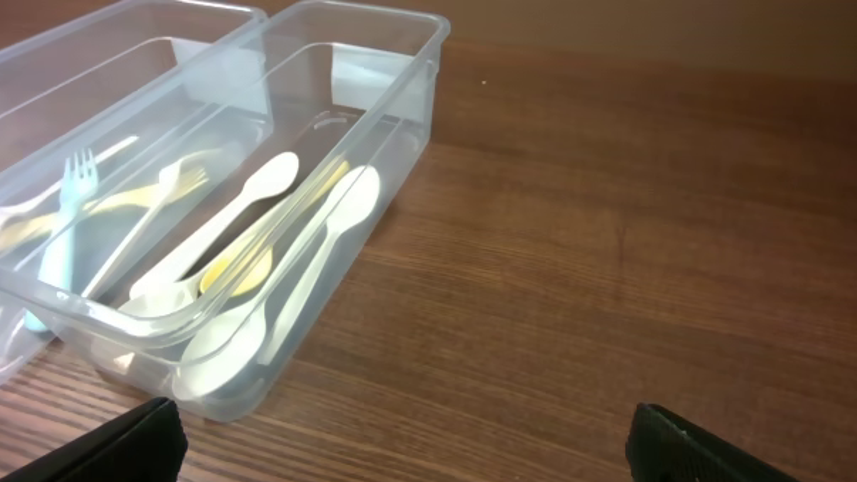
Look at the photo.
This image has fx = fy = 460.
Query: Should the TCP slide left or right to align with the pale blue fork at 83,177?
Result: Left!
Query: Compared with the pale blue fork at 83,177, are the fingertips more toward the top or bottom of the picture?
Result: Bottom.
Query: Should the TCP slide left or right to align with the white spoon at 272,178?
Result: Left!
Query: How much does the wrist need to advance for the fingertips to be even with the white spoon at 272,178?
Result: 0.280 meters forward.
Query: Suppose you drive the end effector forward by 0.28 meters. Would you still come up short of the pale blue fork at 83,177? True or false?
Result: False.
